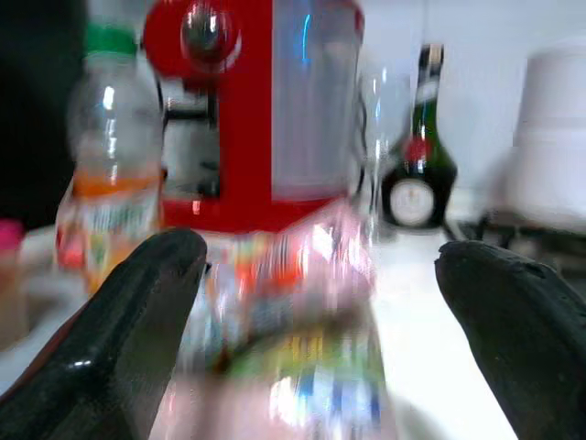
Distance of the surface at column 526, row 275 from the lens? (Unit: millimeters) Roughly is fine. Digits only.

71

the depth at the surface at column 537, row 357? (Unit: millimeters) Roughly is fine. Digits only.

66

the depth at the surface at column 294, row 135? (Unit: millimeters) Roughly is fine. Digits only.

406

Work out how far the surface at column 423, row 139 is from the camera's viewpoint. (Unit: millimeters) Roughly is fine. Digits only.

465

